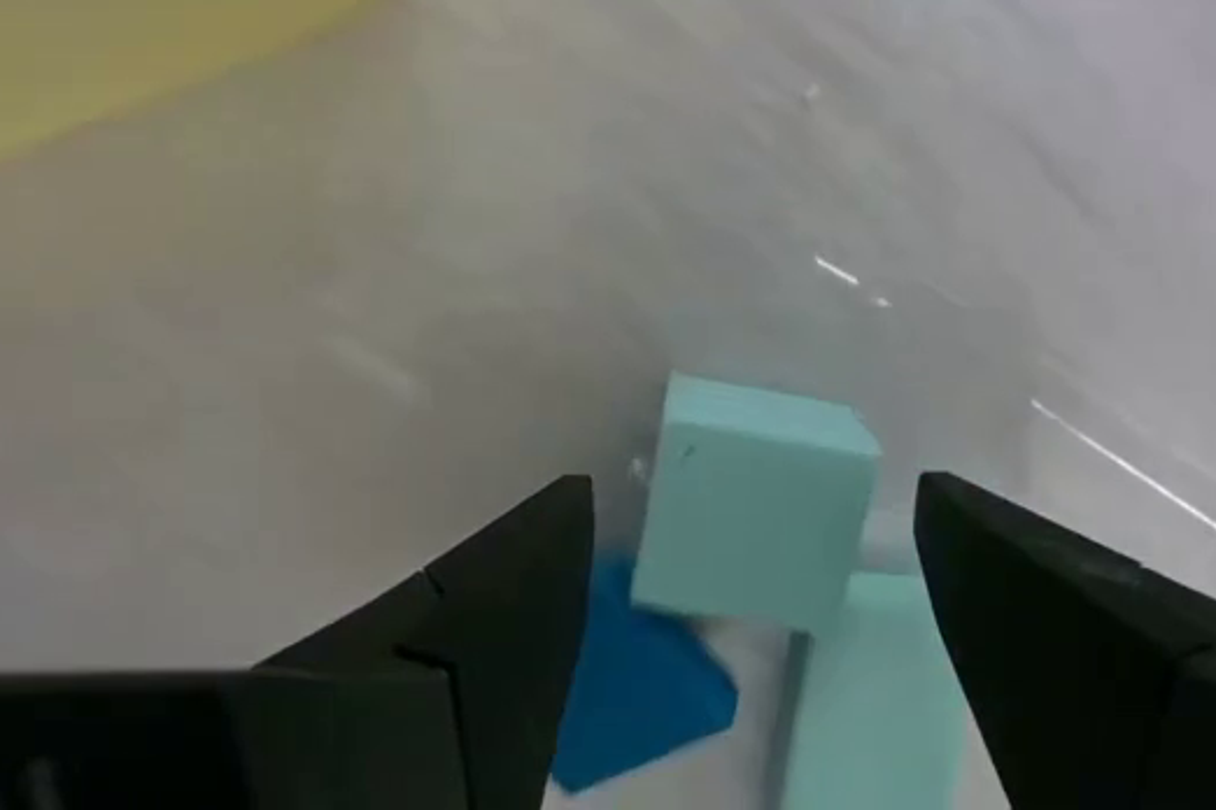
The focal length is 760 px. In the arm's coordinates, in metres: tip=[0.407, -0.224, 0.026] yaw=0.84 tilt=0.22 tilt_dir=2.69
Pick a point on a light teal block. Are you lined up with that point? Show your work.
Light teal block: pixel (753, 520)
Spot straight below the gripper: (774, 512)
Error right in the picture ≈ -0.003 m
Error up in the picture ≈ -0.001 m
Picture right, in the arm's axes = (cos(yaw), sin(yaw)) = (cos(0.84), sin(0.84)) = (0.667, 0.745)
Picture up, in the arm's axes = (-sin(yaw), cos(yaw)) = (-0.745, 0.667)
Move = error right × picture right + error up × picture up = -0.003 × (0.667, 0.745) + (-0.001) × (-0.745, 0.667) = (-0.001, -0.003) m
Target = tip + move = (0.407, -0.224) + (-0.001, -0.003) = (0.406, -0.227) m
Distance to move = √((-0.001)² + (-0.003)²) = 0.003 m
Lined up (within 0.02 m)? 0.003 < 0.02, so yes
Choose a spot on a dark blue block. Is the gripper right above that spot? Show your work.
Dark blue block: pixel (639, 685)
Spot straight below the gripper: (774, 512)
Error right in the picture ≈ -0.020 m
Error up in the picture ≈ -0.031 m
Picture right, in the arm's axes = (cos(yaw), sin(yaw)) = (cos(0.84), sin(0.84)) = (0.667, 0.745)
Picture up, in the arm's axes = (-sin(yaw), cos(yaw)) = (-0.745, 0.667)
Move = error right × picture right + error up × picture up = -0.020 × (0.667, 0.745) + (-0.031) × (-0.745, 0.667) = (0.010, -0.036) m
Target = tip + move = (0.407, -0.224) + (0.010, -0.036) = (0.417, -0.260) m
Distance to move = √(0.010² + (-0.036)²) = 0.037 m
Lined up (within 0.02 m)? 0.037 ≥ 0.02, so no
